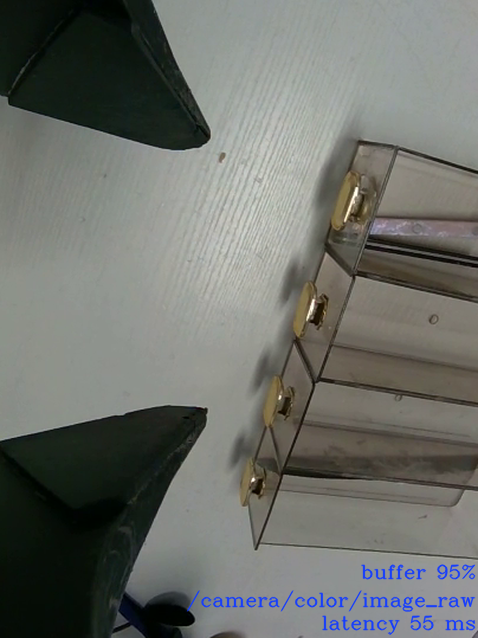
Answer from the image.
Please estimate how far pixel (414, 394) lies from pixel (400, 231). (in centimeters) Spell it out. twelve centimetres
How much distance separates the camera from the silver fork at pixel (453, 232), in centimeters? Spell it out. thirty-four centimetres
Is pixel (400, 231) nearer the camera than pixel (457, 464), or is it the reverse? pixel (400, 231)
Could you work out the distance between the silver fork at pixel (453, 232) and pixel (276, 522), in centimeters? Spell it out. twenty-eight centimetres
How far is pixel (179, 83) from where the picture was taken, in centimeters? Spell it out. eleven centimetres
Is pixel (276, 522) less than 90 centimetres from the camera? yes
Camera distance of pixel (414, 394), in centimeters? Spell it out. thirty-four centimetres
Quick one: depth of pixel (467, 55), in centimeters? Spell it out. thirty centimetres
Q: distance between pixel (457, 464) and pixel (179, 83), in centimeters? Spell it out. forty-two centimetres
